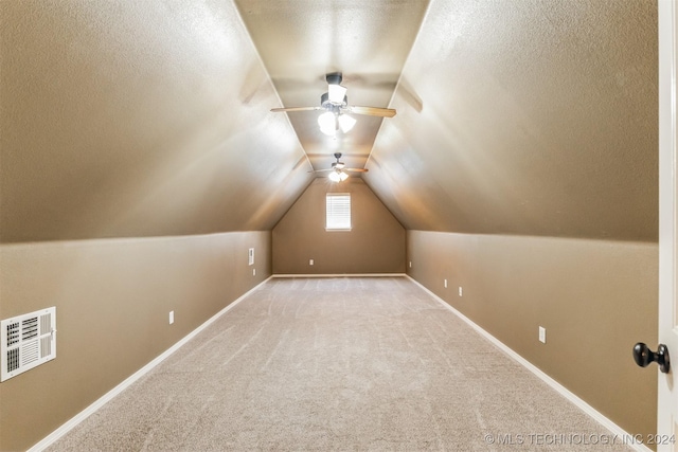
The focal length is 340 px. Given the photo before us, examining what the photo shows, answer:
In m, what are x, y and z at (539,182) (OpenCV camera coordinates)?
(1.37, -0.30, 2.32)

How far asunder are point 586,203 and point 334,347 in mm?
2558

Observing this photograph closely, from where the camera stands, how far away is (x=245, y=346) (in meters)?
3.57

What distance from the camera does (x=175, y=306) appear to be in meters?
3.53

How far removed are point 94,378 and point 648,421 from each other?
3416 millimetres

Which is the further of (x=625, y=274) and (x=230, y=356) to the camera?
(x=230, y=356)

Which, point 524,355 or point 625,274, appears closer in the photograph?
point 625,274

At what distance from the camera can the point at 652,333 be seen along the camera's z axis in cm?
182

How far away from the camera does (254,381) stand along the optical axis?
275 cm

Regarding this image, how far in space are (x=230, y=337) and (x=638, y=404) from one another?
139 inches

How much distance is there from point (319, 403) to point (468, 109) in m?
2.31

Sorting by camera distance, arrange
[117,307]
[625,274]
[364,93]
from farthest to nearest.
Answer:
[364,93], [117,307], [625,274]

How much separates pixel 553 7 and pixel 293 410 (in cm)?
261

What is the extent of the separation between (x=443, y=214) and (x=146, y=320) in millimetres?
3789

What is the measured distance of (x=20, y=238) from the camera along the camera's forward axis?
71.7 inches

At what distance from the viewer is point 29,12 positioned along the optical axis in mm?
1130

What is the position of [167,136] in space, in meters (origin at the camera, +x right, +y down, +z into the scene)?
(-1.12, -0.59, 2.22)

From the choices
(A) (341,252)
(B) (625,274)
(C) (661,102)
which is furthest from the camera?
(A) (341,252)

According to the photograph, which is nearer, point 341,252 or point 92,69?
point 92,69

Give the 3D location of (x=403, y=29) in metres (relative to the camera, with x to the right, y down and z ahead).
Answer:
(0.39, -1.19, 2.06)

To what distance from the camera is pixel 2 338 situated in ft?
5.71

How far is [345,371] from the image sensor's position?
2949 millimetres

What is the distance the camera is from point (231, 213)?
15.5 ft
